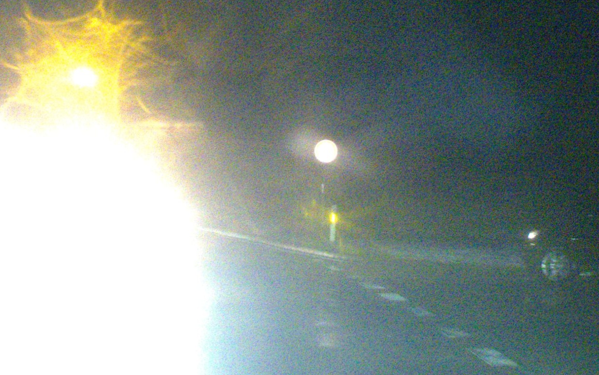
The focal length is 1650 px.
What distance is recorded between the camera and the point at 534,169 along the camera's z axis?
57326 mm

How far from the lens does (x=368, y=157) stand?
4499 centimetres

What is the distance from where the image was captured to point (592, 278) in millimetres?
26985

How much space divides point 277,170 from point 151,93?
30083mm

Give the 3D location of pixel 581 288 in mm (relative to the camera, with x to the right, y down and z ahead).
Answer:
(4657, 1660, 27188)

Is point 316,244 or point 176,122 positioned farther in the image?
point 176,122

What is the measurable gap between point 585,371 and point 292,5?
136 ft

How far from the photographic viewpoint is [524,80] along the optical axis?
75.4 meters

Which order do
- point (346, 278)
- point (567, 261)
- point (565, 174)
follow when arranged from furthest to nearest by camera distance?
point (565, 174) > point (346, 278) > point (567, 261)

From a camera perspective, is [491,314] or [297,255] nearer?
[491,314]

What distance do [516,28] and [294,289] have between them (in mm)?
35895

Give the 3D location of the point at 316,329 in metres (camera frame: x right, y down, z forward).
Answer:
(0.47, 3.82, 44.93)

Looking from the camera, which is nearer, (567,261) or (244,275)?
(567,261)

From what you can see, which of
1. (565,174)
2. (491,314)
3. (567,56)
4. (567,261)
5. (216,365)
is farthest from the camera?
(565,174)

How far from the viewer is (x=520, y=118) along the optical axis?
75.6 m

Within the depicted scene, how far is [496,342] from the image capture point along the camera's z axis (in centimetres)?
1676

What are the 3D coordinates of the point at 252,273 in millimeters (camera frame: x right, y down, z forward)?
(-1274, 2328, 44864)

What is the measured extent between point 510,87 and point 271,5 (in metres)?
22.9

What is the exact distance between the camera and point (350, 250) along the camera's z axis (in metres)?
45.0

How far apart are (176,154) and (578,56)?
3973 centimetres

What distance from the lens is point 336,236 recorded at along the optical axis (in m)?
44.9

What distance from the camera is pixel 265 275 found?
4493 centimetres

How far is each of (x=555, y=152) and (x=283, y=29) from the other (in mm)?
16163
